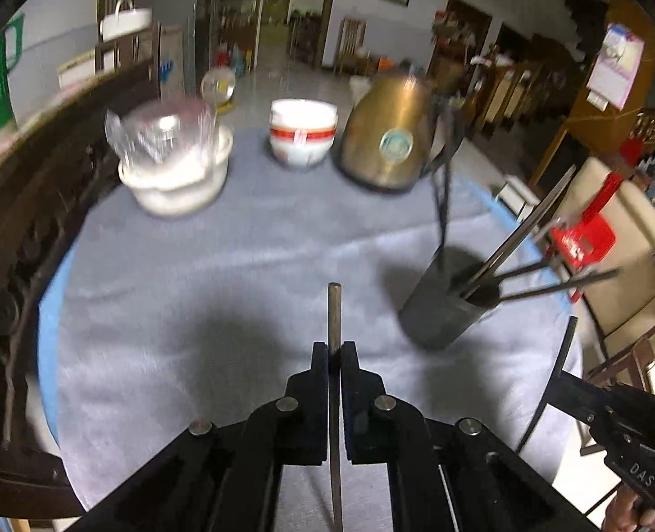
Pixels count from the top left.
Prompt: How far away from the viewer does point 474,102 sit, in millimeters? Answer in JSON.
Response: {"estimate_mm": 2392}

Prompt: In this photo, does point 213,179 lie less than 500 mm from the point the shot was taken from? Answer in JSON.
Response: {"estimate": true}

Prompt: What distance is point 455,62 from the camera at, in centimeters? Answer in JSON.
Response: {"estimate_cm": 326.0}

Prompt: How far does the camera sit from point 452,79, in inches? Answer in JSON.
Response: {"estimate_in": 134.6}

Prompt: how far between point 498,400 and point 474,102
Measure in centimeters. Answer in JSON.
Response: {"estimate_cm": 326.1}

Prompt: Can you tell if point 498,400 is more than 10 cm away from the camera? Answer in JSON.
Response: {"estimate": true}

